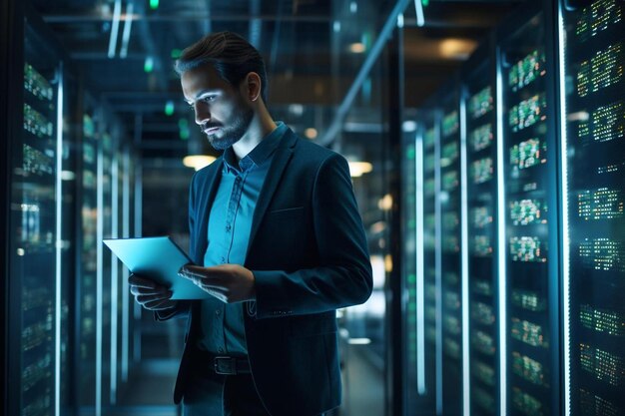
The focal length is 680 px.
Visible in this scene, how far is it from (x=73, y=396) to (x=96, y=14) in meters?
2.37

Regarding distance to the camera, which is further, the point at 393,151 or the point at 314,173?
the point at 393,151

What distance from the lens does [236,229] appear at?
62.0 inches

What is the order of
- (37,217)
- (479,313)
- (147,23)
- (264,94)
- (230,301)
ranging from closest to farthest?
(230,301), (264,94), (37,217), (479,313), (147,23)

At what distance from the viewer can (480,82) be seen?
370 centimetres

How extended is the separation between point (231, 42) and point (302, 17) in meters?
3.14

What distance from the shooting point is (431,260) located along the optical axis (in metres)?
5.09

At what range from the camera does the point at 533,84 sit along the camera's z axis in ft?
8.91

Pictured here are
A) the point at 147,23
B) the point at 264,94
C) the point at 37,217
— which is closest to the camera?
the point at 264,94

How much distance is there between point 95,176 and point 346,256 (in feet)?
12.2

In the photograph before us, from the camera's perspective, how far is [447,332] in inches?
183

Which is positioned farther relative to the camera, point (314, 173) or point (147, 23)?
point (147, 23)

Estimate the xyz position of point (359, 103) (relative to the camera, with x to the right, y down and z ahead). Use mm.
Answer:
(409, -904, 5844)

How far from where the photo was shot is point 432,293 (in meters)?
5.07

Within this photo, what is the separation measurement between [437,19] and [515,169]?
209cm

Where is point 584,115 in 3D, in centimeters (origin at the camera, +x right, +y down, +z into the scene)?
(86, -29, 215)

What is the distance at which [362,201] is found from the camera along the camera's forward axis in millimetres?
6418

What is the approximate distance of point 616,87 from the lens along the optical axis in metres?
1.97

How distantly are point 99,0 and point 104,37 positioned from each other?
60 cm

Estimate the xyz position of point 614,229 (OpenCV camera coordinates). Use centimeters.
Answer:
(87, 6, 196)

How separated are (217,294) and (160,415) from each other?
4.76 metres

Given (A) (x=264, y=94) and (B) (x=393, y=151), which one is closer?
(A) (x=264, y=94)

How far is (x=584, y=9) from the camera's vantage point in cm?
217
